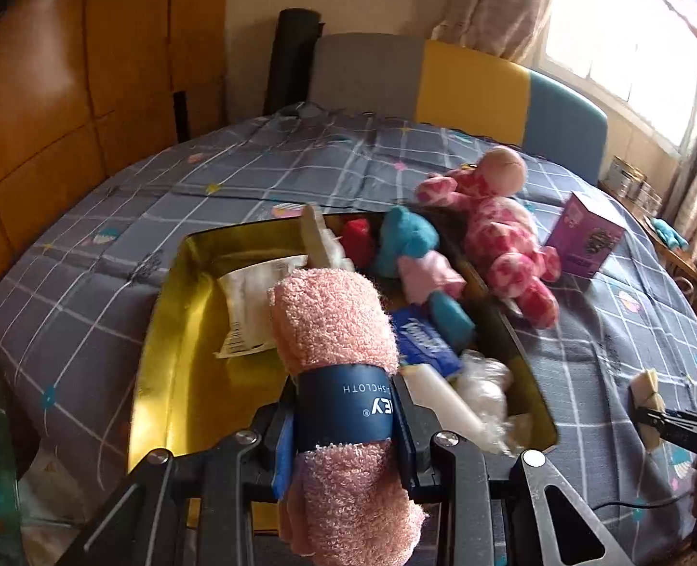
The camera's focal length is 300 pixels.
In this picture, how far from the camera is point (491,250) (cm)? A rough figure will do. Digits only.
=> 27
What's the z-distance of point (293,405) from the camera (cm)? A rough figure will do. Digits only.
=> 9
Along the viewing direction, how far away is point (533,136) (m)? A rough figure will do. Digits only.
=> 0.77
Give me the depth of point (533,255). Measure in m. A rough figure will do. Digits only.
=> 0.27
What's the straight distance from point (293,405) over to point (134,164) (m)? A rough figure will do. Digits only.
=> 0.81
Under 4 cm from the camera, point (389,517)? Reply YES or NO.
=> NO
